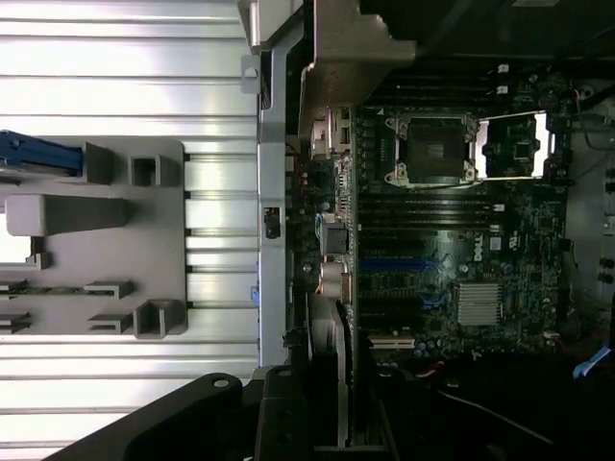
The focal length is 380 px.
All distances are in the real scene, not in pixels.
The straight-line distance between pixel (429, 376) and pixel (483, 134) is 243 mm.
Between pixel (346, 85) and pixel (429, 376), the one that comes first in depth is pixel (346, 85).
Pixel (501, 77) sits 366 mm from the camera.
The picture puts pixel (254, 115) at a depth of 394 mm.
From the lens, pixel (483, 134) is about 372 mm away.
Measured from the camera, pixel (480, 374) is 370 mm away.
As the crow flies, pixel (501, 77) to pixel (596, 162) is 147 mm.
